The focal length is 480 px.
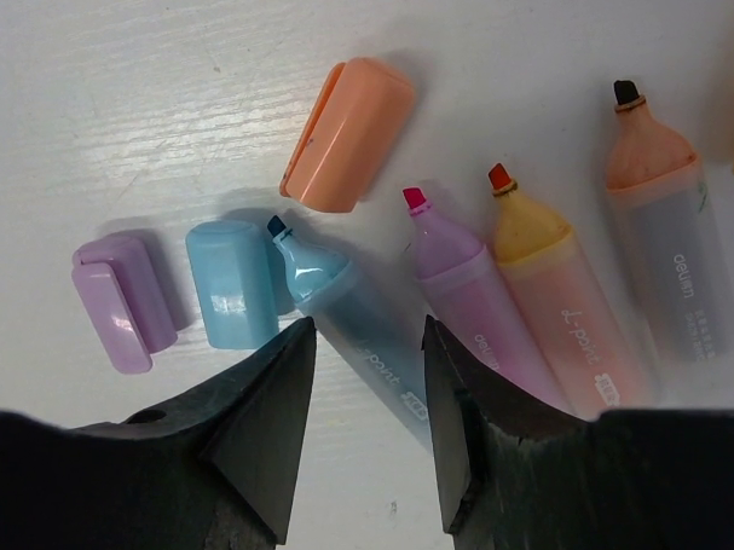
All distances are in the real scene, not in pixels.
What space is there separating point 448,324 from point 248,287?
0.204ft

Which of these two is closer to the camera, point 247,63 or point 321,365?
point 247,63

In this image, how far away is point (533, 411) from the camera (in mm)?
77

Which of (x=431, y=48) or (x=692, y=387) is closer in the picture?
(x=431, y=48)

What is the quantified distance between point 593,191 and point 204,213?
11.9 centimetres

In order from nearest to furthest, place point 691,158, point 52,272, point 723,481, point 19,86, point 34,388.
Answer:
1. point 723,481
2. point 691,158
3. point 19,86
4. point 52,272
5. point 34,388

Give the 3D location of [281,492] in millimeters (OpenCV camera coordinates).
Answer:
(-19, 49, 108)

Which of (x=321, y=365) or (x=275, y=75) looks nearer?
(x=275, y=75)

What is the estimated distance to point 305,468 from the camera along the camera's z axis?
194mm

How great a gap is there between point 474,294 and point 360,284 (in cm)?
3.4

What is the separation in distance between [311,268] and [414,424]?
6.2 cm

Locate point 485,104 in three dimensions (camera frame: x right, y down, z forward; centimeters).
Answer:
(3.2, -4.7, 12.8)

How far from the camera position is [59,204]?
0.161m

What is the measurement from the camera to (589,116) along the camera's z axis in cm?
12.5

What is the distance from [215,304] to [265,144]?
5.1 centimetres

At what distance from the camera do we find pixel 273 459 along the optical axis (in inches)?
3.98

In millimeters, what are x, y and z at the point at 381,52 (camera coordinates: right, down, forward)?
(4, -60, 127)

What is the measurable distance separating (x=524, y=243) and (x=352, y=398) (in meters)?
0.085

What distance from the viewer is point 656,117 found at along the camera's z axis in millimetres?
123

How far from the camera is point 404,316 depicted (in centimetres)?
15.9

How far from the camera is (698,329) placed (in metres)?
0.132

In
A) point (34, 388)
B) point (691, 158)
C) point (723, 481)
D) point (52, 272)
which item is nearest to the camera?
point (723, 481)

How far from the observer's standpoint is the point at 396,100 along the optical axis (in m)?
0.119
